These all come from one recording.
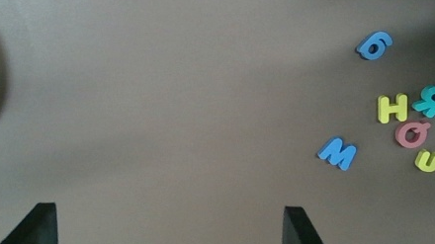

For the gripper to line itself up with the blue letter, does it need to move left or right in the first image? Right
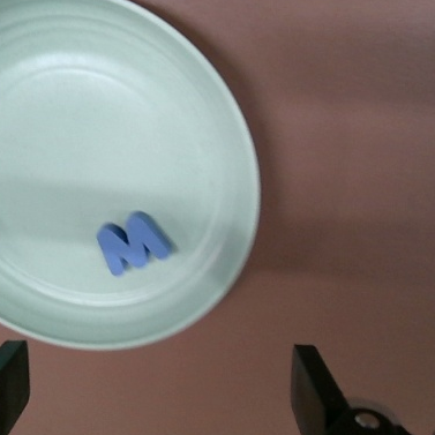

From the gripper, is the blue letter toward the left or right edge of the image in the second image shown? Left
